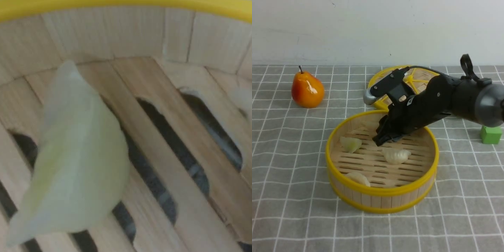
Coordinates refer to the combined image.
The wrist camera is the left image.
<question>How far from the camera would you say the greenish dumpling at pixel (77, 159) is? Reply in plain English.</question>
<answer>From the lens, the greenish dumpling at pixel (77, 159) is about 10.5 centimeters away.</answer>
<question>Is the surface at (167, 236) more distant from the camera than 30 centimeters?</question>
<answer>No.</answer>
<question>How distant is the surface at (133, 214) from the greenish dumpling at pixel (77, 159)? Reply in plain English.</question>
<answer>As the crow flies, the greenish dumpling at pixel (77, 159) to the surface at (133, 214) is 3.4 centimeters.</answer>
<question>How far does the surface at (204, 72) lie from the point of view of this shot? Reply in plain English.</question>
<answer>Measured from the camera, the surface at (204, 72) is 14.3 centimeters away.</answer>
<question>depth from camera for the surface at (133, 214)
Reply in plain English.</question>
<answer>The range from the camera to the surface at (133, 214) is 12.7 centimeters.</answer>
